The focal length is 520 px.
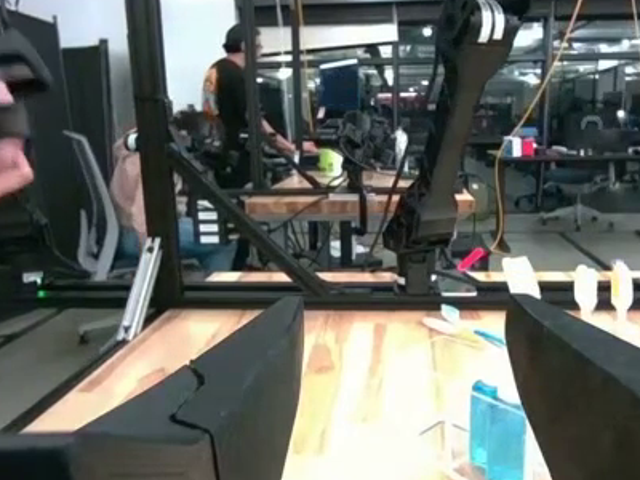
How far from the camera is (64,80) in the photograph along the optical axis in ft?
11.453

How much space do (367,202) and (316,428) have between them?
4.175 feet

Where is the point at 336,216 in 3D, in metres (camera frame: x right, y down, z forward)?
(0.061, -0.079, 1.761)

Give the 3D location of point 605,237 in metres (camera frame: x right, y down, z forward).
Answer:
(2.348, -0.021, 4.082)

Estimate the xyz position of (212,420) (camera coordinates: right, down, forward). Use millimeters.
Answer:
(-12, 21, 62)

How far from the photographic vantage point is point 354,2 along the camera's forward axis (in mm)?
3660

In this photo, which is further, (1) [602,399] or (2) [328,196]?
(2) [328,196]

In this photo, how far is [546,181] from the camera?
162.70 inches

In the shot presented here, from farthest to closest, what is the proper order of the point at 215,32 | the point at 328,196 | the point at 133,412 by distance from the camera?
1. the point at 215,32
2. the point at 328,196
3. the point at 133,412

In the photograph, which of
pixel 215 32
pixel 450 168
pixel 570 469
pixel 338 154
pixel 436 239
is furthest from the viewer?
pixel 215 32

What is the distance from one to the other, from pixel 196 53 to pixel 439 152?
3.248m

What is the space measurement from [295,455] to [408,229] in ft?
1.195

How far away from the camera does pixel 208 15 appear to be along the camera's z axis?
137.33 inches

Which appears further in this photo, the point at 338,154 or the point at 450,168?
the point at 338,154

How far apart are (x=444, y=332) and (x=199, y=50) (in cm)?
333.0

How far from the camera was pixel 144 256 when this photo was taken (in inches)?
29.62

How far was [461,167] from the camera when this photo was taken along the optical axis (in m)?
0.669

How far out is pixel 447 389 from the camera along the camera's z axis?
1.680ft

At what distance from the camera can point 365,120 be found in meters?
1.943

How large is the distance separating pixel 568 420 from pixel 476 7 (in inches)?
21.02

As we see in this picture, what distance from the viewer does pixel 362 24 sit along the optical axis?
3710 millimetres

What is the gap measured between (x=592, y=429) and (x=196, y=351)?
59.3 cm

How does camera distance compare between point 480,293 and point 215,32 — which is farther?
point 215,32
